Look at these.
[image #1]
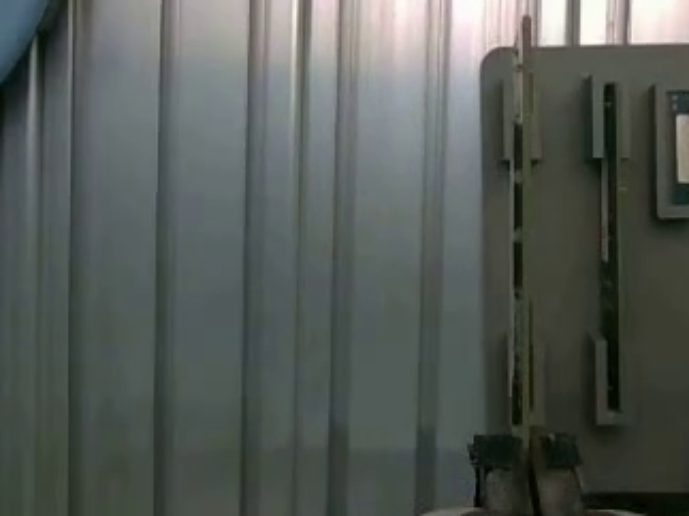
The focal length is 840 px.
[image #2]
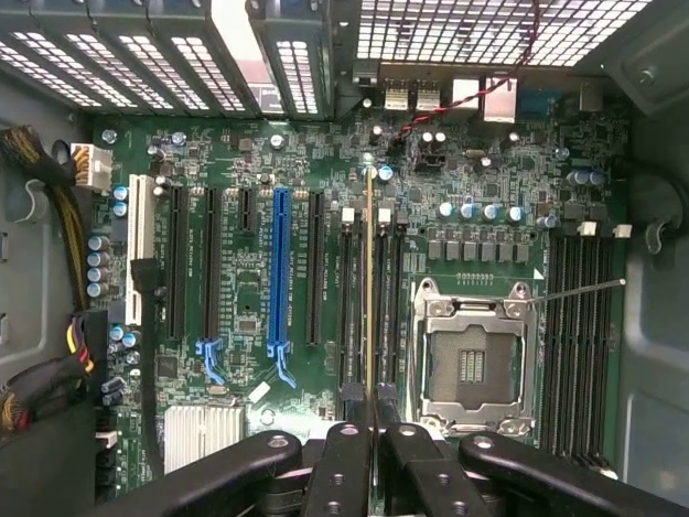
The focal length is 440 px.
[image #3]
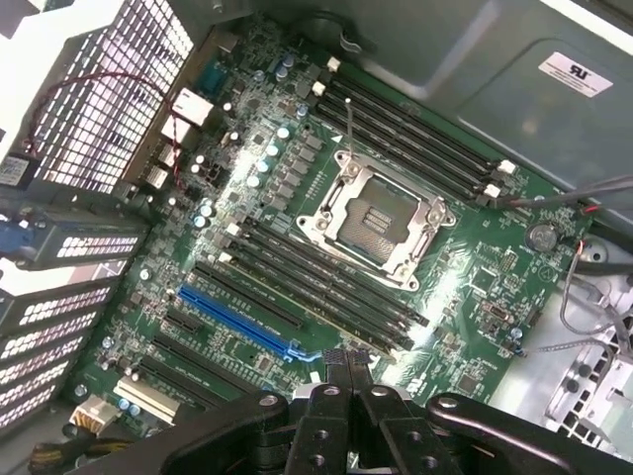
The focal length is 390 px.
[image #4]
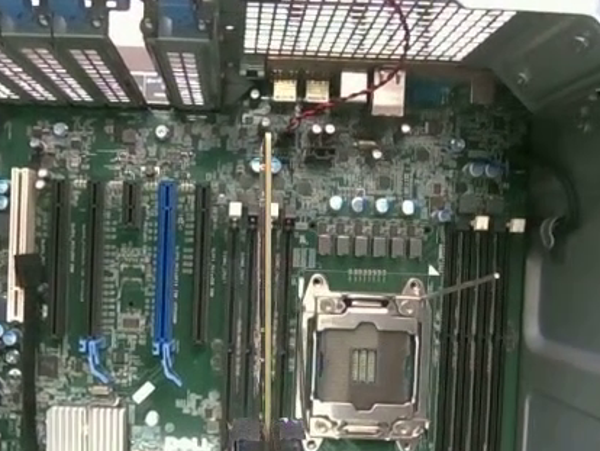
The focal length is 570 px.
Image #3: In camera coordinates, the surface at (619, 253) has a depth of 31.2 centimeters.
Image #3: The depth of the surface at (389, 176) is 28.9 centimeters.
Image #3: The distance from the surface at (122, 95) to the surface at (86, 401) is 21.5 centimeters.
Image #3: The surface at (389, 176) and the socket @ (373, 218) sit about 3.3 centimeters from each other.
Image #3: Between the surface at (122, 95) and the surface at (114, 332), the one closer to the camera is the surface at (122, 95).
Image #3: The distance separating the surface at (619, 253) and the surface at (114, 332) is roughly 40.3 centimeters.
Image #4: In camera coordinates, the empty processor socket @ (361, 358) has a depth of 33.0 centimeters.
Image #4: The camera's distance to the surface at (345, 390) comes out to 32.7 centimeters.
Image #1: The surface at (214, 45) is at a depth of 37.9 centimeters.
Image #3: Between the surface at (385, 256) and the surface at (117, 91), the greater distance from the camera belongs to the surface at (385, 256).
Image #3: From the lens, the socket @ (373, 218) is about 28.8 centimeters away.
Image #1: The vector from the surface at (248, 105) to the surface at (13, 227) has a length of 11.9 centimeters.
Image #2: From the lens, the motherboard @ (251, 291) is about 25.9 centimeters away.
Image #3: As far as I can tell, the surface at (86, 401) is 27.8 centimeters from the camera.
